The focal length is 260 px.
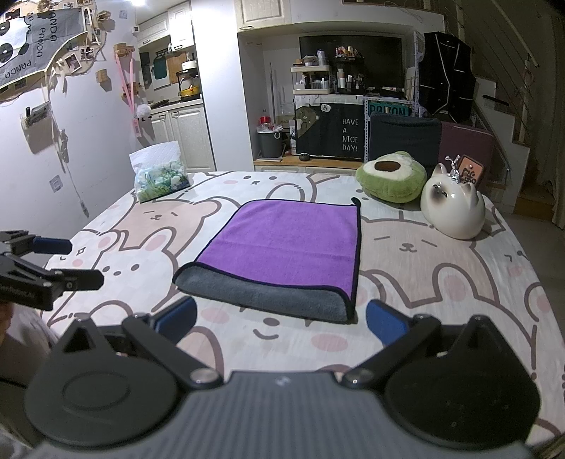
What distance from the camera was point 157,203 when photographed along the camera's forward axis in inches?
28.64

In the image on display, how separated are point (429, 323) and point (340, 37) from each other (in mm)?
2586

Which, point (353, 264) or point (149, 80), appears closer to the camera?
point (353, 264)

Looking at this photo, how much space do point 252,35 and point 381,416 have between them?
8.751 ft

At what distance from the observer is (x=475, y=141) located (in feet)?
4.71

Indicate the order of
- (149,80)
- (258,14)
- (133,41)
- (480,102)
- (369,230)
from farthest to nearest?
(149,80)
(258,14)
(480,102)
(133,41)
(369,230)

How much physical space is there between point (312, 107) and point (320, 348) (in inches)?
84.90

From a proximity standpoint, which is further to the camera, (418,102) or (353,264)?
(418,102)

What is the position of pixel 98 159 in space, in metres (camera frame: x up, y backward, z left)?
(0.369, -0.943, 0.840)

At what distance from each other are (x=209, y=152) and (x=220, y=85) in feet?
2.35

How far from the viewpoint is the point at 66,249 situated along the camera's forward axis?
235 mm

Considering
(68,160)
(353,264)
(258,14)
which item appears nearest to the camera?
(353,264)

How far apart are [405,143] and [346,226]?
0.91m

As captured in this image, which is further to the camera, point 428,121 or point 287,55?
point 287,55

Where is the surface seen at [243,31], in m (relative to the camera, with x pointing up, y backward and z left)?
(1.740, -1.665, 0.322)

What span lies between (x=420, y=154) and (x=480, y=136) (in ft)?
2.76

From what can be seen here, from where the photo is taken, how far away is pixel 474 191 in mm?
416

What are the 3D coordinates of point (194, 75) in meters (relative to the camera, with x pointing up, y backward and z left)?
(1.700, -2.213, 0.911)

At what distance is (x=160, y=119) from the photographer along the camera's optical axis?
2.41 meters

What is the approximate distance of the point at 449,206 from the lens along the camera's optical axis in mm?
455

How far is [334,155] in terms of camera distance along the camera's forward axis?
223.7 centimetres

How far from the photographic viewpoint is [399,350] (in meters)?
0.07

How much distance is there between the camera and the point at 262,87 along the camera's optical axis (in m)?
2.29
